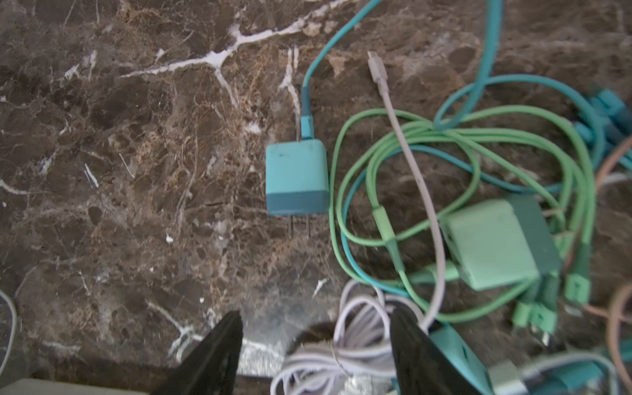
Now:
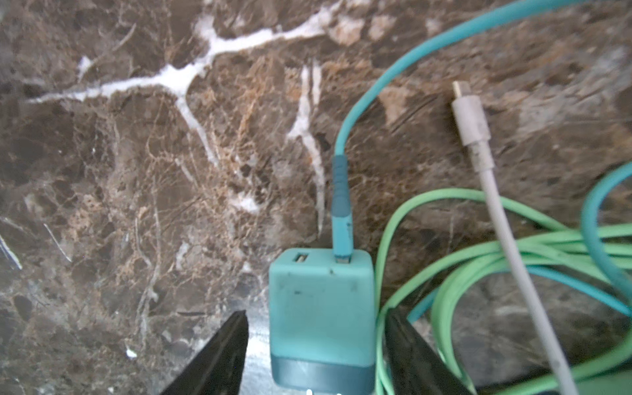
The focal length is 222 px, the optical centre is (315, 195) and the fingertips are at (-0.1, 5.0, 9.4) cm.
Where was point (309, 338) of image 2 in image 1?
[288, 179]
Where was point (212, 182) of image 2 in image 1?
[233, 117]
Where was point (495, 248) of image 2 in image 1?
[392, 134]
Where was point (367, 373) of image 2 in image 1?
[324, 195]
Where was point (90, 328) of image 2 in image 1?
[142, 224]
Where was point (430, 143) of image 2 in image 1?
[358, 85]
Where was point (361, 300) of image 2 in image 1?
[315, 154]
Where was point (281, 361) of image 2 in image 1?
[272, 196]
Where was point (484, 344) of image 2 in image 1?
[394, 202]
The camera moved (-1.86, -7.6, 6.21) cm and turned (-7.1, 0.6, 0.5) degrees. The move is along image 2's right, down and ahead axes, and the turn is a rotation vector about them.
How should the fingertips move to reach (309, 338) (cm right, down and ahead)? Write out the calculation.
Match in image 1: (288, 179)
Lens distortion: small
With the camera's turn undone = (288, 179) rotated by (7.1, -0.6, -0.5) degrees = (285, 151)
Shift in y = 151 − 338 = -187 px
Pixels from centre = 151 − 195 = -44 px
Depth = (focal length × move down − pixels from centre × move ahead) ÷ shift = (222 × (-7.6) − (-44) × 6.21) ÷ (-187) = (-1687.2 − (-273.24)) ÷ (-187) = -1413.96 ÷ (-187) = 7.6 cm
Right of the camera ≈ -0.2 cm
Down from the camera ≈ 4.6 cm
Offset = (right, down, depth) − fingertips = (-0.2, 4.6, 7.6) − (-0.1, 5.0, 9.4) = (-0.1, -0.4, -1.8) cm
Between the fingers? maybe
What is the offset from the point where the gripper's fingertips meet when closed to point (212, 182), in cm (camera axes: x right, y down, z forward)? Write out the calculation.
Match in image 1: (233, 117)
Lens distortion: small
With the camera's turn undone = (233, 117) rotated by (7.1, -0.6, -0.5) degrees = (225, 85)
Shift in y = 85 − 182 = -97 px
Pixels from centre = 85 − 195 = -110 px
Depth = (focal length × move down − pixels from centre × move ahead) ÷ shift = (222 × (-7.6) − (-110) × 6.21) ÷ (-97) = (-1687.2 − (-683.1)) ÷ (-97) = -1004.1 ÷ (-97) = 10.4 cm
Right of the camera = (x − centre x) × depth ÷ focal length = (212 − 315) × 10.4 ÷ 222 = -4.8 cm
Down from the camera = (y − centre y) × depth ÷ focal length = (182 − 195) × 10.4 ÷ 222 = -0.6 cm
Offset = (right, down, depth) − fingertips = (-4.8, -0.6, 10.4) − (-0.1, 5.0, 9.4) = (-4.7, -5.6, 1.0) cm
Between the fingers? no
